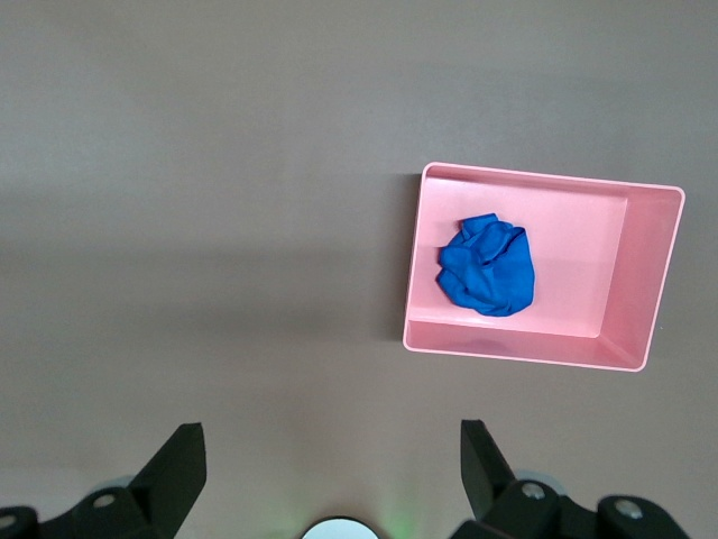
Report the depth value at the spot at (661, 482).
70.9 cm.

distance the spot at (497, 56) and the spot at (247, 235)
43.2 cm.

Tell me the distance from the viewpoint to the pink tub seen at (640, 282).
58.7 cm.

